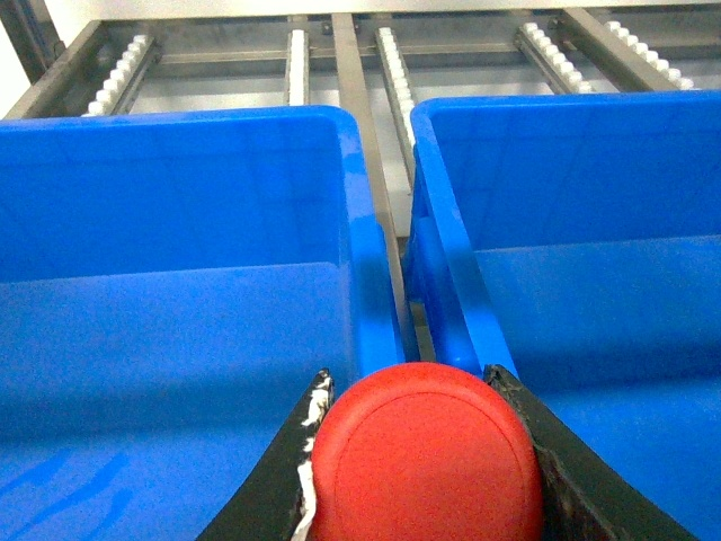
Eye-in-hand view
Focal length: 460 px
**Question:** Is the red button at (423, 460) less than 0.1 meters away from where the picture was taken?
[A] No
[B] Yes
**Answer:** B

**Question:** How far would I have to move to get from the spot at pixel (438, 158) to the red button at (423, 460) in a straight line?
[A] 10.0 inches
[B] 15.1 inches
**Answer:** A

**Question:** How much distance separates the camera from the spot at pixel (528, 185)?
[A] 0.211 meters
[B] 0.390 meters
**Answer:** B

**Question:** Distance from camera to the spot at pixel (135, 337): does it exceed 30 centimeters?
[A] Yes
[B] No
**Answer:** A

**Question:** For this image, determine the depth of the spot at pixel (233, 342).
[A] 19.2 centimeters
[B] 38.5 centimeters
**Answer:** B

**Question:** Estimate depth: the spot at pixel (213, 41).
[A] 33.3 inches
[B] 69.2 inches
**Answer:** A

